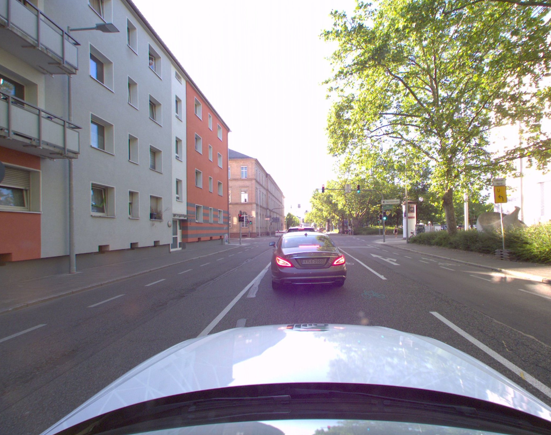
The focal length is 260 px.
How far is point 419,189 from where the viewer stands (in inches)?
1732

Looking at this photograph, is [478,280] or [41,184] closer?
[478,280]

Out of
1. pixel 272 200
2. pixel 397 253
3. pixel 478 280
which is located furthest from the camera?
pixel 272 200

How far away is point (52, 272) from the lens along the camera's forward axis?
380 inches

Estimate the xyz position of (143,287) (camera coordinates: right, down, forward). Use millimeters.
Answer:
(-3650, 1960, 7651)

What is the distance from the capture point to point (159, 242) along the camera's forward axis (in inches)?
615

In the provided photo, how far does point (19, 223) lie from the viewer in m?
8.54

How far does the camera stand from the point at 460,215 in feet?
164

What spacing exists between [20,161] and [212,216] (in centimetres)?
1557

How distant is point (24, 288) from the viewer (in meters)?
7.76

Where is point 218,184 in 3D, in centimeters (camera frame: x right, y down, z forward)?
(-555, -326, 2674)

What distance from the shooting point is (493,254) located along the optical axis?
11.1 metres

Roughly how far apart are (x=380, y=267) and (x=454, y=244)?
28.6ft

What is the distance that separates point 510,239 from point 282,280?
1076 cm

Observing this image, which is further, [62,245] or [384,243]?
[384,243]

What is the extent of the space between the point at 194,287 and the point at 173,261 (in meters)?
6.34

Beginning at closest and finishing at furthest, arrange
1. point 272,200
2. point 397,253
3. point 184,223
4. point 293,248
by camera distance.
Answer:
1. point 293,248
2. point 397,253
3. point 184,223
4. point 272,200

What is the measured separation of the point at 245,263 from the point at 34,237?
23.0 ft

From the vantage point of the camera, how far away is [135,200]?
548 inches

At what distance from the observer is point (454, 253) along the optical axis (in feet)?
42.1

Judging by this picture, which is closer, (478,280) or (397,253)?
(478,280)

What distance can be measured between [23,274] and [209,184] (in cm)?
1601

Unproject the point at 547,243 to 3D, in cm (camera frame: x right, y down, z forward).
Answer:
(985, 90, 824)
